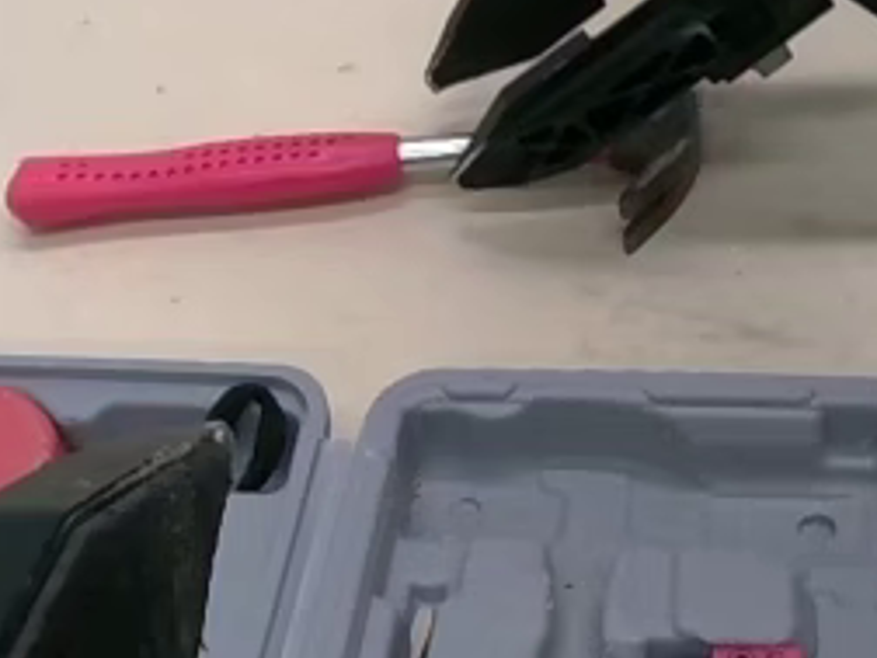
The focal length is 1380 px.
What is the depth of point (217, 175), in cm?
35.0
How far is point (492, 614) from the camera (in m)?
0.246
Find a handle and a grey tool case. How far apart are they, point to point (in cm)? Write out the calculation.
Handle: at (231, 175), depth ≈ 35.0 cm
Grey tool case: at (596, 523), depth ≈ 26.5 cm
Offset across the image ≈ 12.1 cm
Depth offset = 35.0 − 26.5 = 8.5 cm
Total distance = √(offset across the image² + depth offset²) = √(12.1² + 8.5²) = 14.8 cm
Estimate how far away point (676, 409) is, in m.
0.275
